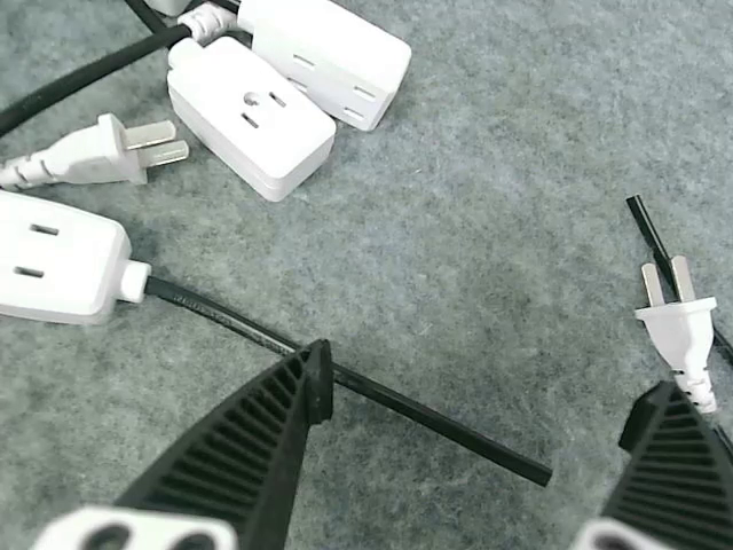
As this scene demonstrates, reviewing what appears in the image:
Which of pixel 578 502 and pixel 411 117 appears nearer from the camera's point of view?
pixel 578 502

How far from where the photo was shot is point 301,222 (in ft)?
0.58

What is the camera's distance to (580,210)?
203 mm

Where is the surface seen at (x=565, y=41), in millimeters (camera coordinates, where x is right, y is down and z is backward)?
(84, -104, -232)

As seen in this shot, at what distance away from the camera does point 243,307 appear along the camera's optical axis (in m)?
0.16

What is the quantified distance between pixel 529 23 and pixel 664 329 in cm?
14.4

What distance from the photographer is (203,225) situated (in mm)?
168

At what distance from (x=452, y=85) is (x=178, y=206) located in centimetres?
11.7

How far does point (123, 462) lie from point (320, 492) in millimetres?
55

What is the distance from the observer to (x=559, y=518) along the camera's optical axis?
0.16 m

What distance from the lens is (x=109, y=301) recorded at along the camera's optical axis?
0.468 ft

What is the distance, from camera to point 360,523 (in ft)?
0.49

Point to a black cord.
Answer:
(372, 391)

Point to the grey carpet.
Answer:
(493, 206)

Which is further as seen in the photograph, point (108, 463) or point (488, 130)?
point (488, 130)

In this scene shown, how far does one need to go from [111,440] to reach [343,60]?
0.13m

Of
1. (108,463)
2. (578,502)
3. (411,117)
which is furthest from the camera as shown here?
(411,117)

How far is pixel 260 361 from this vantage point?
15.8cm

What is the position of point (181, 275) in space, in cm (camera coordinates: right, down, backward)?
(-6.1, 0.0, -16.2)
